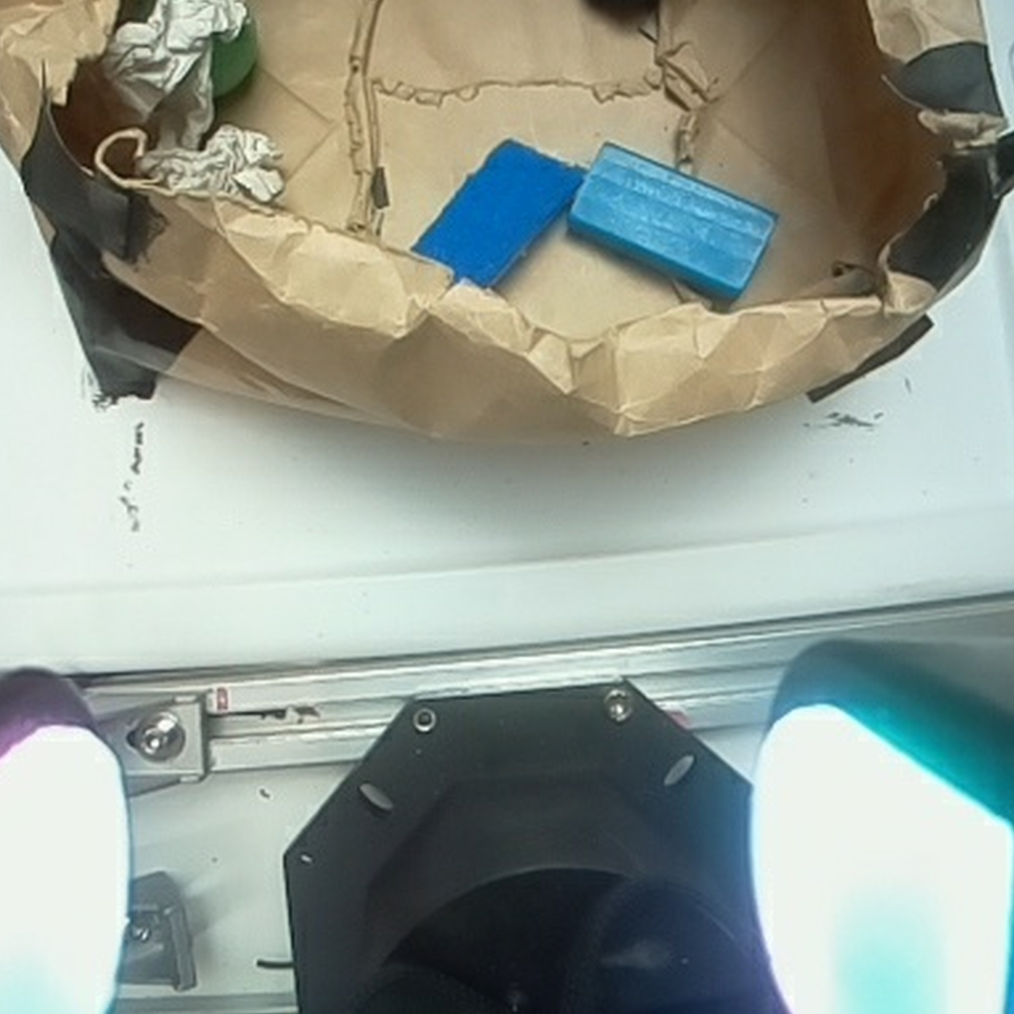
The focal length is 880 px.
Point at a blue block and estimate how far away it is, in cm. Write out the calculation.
Position in the image: (663, 218)
Opposite edges: (586, 182), (759, 262)
Span in pixels = sqrt((759 - 586)^2 + (262 - 182)^2) = 191 px
Real span ≈ 6.1 cm
Distance = focal length * real span / span in pixels = 880 * 6.1 / 191 = 28.1 cm
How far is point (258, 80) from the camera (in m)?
0.301
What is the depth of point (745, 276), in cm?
27.5
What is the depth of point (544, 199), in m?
0.282
